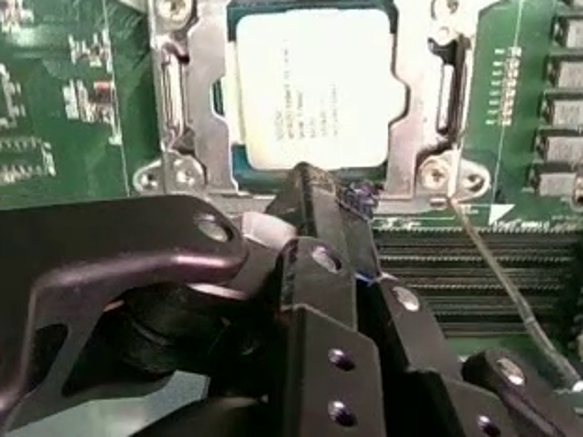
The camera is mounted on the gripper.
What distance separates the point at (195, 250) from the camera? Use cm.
about 10.4 centimetres
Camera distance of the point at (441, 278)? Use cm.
about 23.0 centimetres
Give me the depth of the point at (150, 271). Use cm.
about 9.8 centimetres
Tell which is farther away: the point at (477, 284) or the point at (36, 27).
the point at (477, 284)
